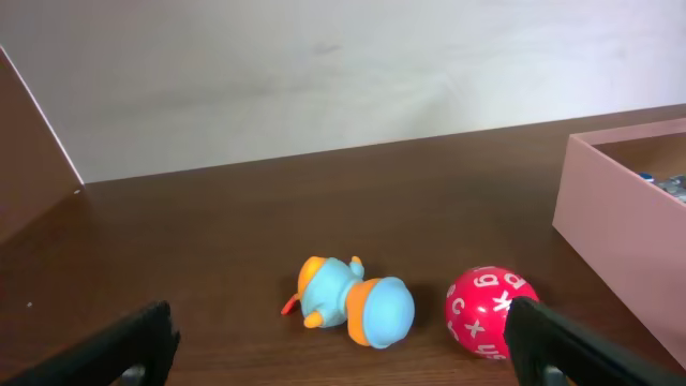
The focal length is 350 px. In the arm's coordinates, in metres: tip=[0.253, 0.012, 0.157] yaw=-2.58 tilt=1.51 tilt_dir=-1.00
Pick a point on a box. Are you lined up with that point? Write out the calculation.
Box: at (620, 218)
Where the gripper would land, going straight down: below the image
Offset right in the image ≈ 0.196 m
Offset up in the image ≈ 0.152 m
Image right, in the arm's axes = (cos(yaw), sin(yaw)) = (cos(-2.58), sin(-2.58)) = (-0.846, -0.533)
Image up, in the arm's axes = (-sin(yaw), cos(yaw)) = (0.533, -0.846)
Move = offset right × image right + offset up × image up = 0.196 × (-0.846, -0.533) + 0.152 × (0.533, -0.846) = (-0.085, -0.233) m
Target = tip + move = (0.253, 0.012) + (-0.085, -0.233) = (0.168, -0.221) m
Length of the move = √((-0.085)² + (-0.233)²) = 0.248 m
Lined up (within 0.02 m)? 0.248 ≥ 0.02, so no
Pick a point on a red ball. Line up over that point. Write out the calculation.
Red ball: at (482, 293)
Where the gripper would land, going straight down: below the image
Offset right in the image ≈ 0.078 m
Offset up in the image ≈ 0.103 m
Image right, in the arm's axes = (cos(yaw), sin(yaw)) = (cos(-2.58), sin(-2.58)) = (-0.846, -0.533)
Image up, in the arm's axes = (-sin(yaw), cos(yaw)) = (0.533, -0.846)
Move = offset right × image right + offset up × image up = 0.078 × (-0.846, -0.533) + 0.103 × (0.533, -0.846) = (-0.011, -0.129) m
Target = tip + move = (0.253, 0.012) + (-0.011, -0.129) = (0.242, -0.117) m
Length of the move = √((-0.011)² + (-0.129)²) = 0.129 m
Already lined up (within 0.02 m)? 0.129 ≥ 0.02, so no
